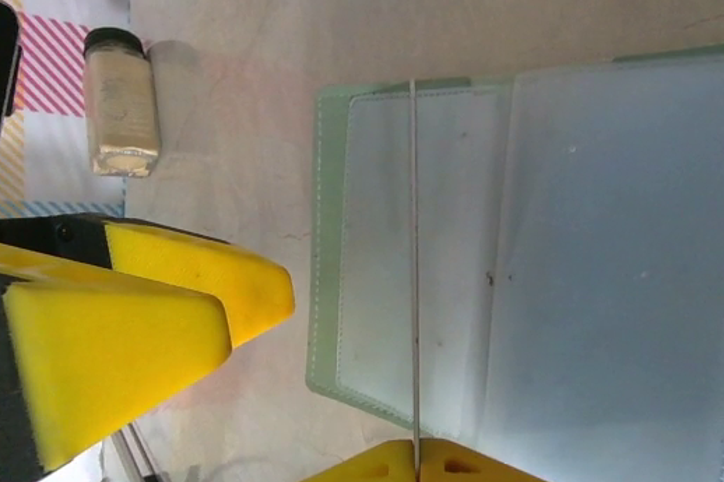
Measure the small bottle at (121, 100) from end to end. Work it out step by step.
Physical span ≈ 11.1 cm
Edges: (116, 29), (127, 175)
Apparent span = √((127 - 116)² + (175 - 29)²) = 146 px
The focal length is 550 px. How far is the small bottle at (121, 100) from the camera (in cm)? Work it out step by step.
Depth = focal length × physical span / apparent span = 550 × 11.1 / 146 = 41.8 cm
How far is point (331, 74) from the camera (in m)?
0.214
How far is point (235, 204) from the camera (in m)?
0.296
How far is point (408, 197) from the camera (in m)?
0.170
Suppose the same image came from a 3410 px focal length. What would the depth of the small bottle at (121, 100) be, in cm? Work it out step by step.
Depth = focal length × physical span / apparent span = 3410 × 11.1 / 146 = 259.3 cm
